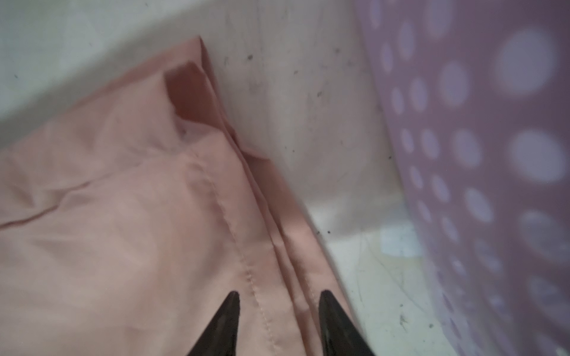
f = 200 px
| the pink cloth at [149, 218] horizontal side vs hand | Left. |
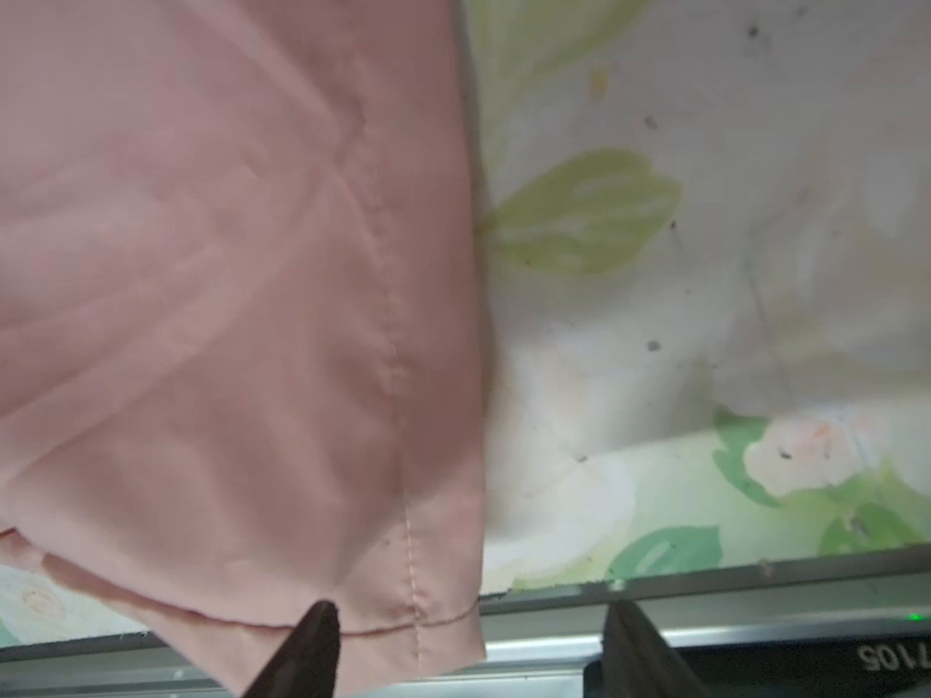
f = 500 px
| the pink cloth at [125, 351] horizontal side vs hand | Left. |
